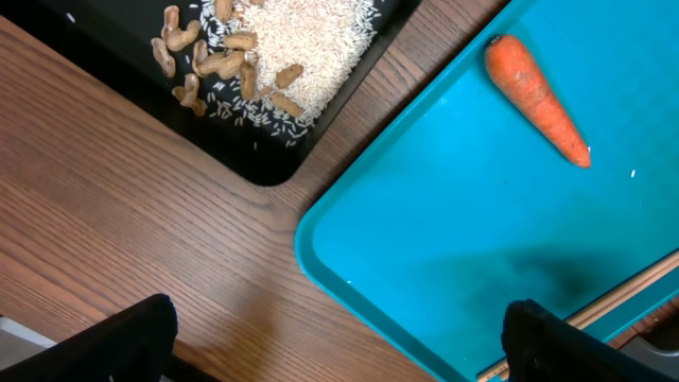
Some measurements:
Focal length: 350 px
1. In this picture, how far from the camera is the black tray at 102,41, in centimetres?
25.4cm
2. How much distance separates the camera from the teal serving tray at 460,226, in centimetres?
30.5cm
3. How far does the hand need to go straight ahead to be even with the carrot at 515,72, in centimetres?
17.8cm
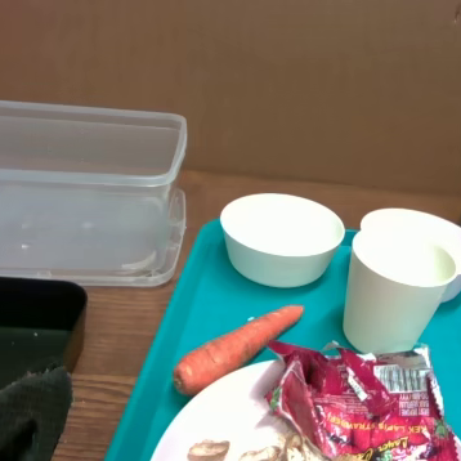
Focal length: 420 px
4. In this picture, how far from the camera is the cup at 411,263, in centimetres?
33.3cm
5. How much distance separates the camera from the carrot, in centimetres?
27.1cm
